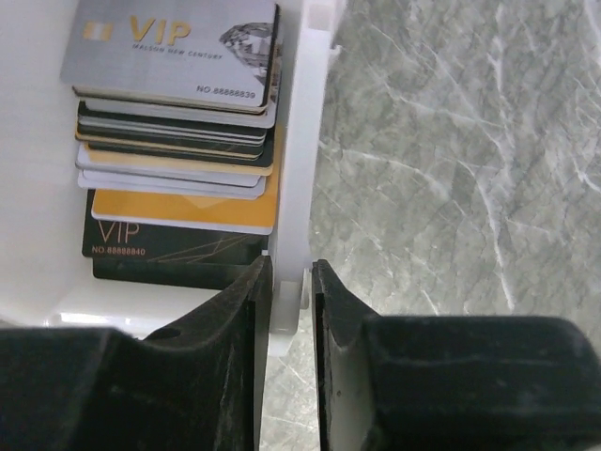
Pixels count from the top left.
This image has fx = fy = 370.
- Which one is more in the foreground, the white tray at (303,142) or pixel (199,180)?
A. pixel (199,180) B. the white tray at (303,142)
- B. the white tray at (303,142)
